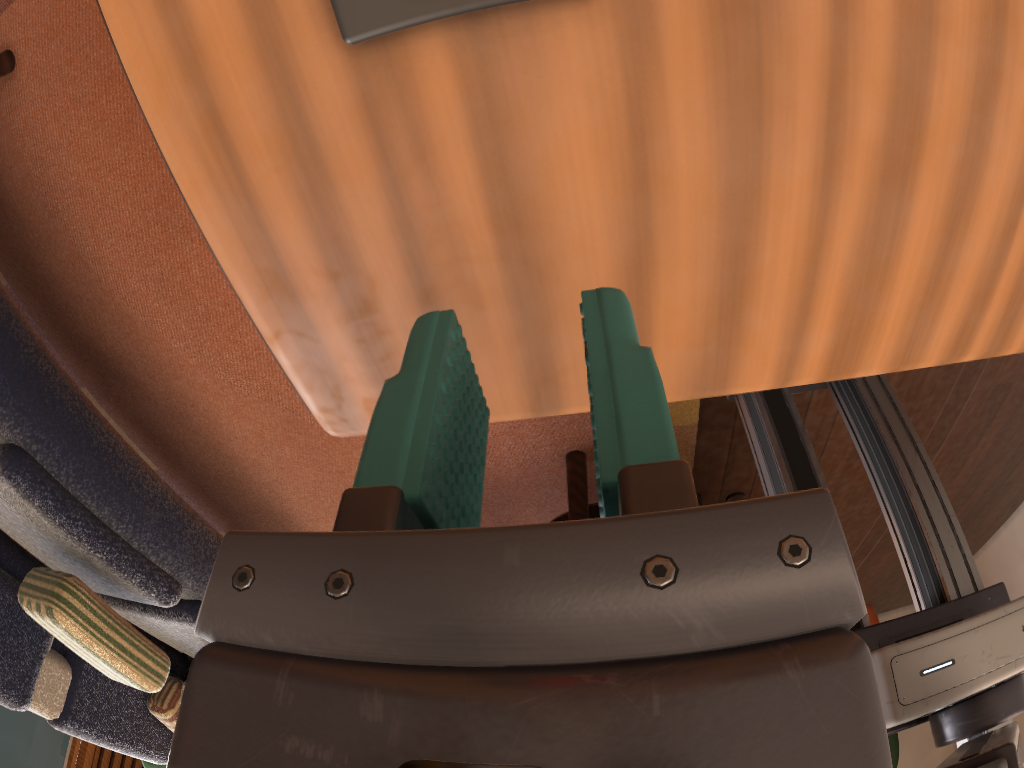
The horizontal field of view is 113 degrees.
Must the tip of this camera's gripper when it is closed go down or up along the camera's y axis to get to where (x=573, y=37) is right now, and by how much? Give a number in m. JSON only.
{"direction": "up", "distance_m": 0.130}

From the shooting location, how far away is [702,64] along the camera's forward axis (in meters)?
0.175

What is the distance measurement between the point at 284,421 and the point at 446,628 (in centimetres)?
170.6

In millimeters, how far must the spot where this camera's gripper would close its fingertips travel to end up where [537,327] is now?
150

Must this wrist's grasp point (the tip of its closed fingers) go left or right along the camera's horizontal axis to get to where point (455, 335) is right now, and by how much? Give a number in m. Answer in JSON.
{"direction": "left", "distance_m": 0.017}

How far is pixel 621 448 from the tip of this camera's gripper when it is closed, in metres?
0.054

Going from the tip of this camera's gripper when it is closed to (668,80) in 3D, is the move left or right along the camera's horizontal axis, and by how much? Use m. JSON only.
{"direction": "right", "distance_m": 0.060}

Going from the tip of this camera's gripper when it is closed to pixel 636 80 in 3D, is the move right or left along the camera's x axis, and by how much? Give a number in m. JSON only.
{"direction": "right", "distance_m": 0.046}

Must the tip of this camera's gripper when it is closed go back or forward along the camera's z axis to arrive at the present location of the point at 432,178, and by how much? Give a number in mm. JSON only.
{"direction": "forward", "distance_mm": 88}

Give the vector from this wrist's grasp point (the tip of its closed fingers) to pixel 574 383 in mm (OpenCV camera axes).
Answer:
(33, 6, 177)

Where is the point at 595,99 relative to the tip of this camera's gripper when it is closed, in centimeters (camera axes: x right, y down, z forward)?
(3.0, -11.1, 6.0)

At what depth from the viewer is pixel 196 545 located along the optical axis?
1371mm

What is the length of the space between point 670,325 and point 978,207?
20.5 cm

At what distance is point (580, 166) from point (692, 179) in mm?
52

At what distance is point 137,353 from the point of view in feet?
4.571

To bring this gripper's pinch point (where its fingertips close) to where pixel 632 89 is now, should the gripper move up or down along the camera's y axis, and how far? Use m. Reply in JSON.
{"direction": "up", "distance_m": 0.115}

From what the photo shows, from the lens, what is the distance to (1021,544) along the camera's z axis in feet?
6.626

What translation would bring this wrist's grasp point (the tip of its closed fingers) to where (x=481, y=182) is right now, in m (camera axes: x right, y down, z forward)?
(-0.018, -0.084, 0.089)

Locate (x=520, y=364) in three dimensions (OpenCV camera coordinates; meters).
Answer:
(0.005, -0.011, 0.299)

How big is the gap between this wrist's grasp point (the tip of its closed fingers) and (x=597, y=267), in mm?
135
